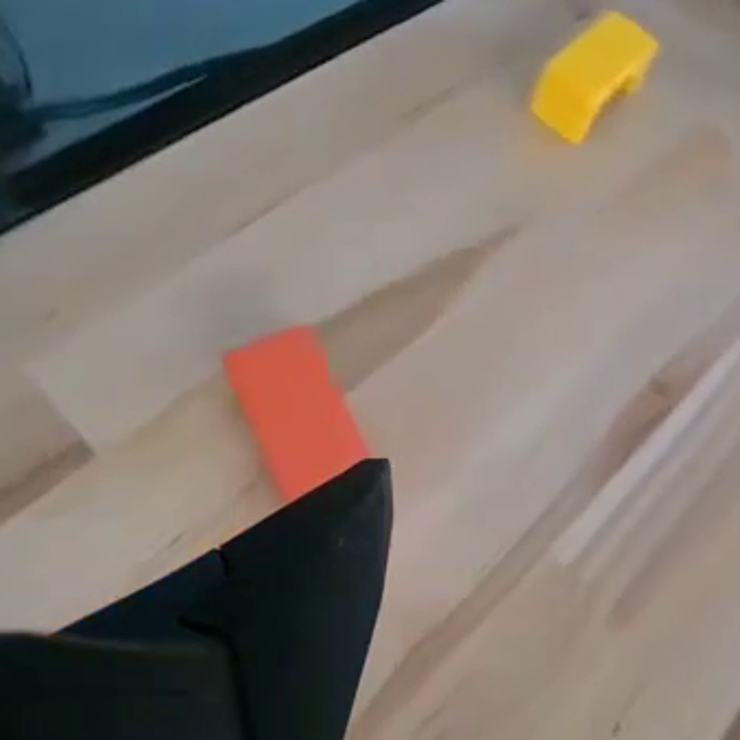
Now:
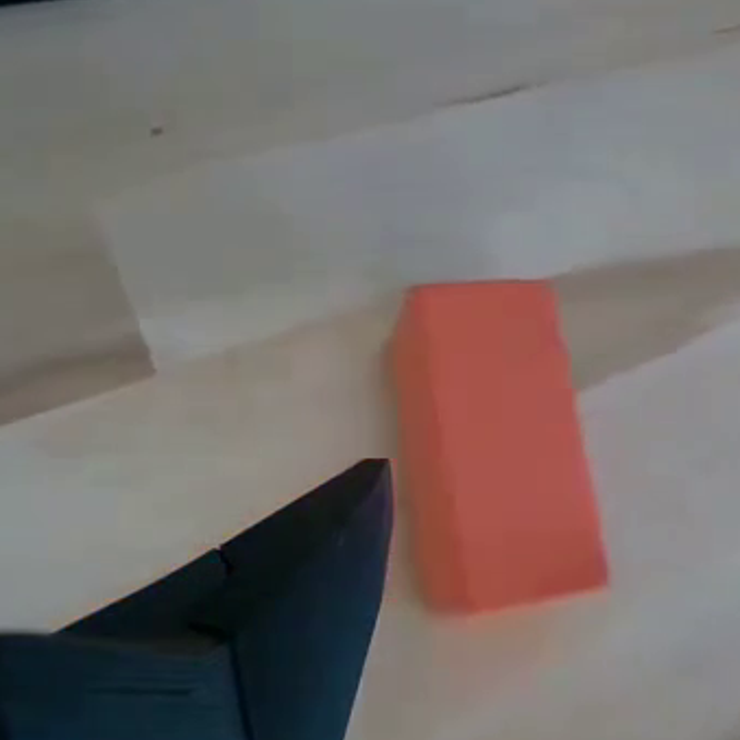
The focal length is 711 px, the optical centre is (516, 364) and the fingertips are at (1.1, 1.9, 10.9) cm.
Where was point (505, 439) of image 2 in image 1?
[303, 429]
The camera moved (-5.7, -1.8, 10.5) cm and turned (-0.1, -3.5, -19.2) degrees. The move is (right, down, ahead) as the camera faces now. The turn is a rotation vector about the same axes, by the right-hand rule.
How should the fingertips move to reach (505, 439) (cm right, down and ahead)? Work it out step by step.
Same point in image 1: (303, 429)
Lens distortion: small
With the camera's turn undone = (303, 429) rotated by (0.1, 3.5, 19.2) degrees = (340, 361)
Shift in x = 340 - 505 = -165 px
Pixels from centre = 340 - 516 = -176 px
Depth = (focal length * move right - pixels from centre * move ahead) / shift = (711 * (-5.7) - (-176) * 10.5) / (-165) = (-4052.7 - (-1848)) / (-165) = -2204.7 / (-165) = 13.4 cm
Right of the camera = (x - centre x) * depth / focal length = (505 - 516) * 13.4 / 711 = -0.2 cm
Down from the camera = (y - centre y) * depth / focal length = (439 - 364) * 13.4 / 711 = 1.4 cm
From the fingertips = (right, down, depth) - fingertips = (-0.2, 1.4, 13.4) - (1.1, 1.9, 10.9) = (-1.3, -0.5, 2.5) cm
Between the fingers? no
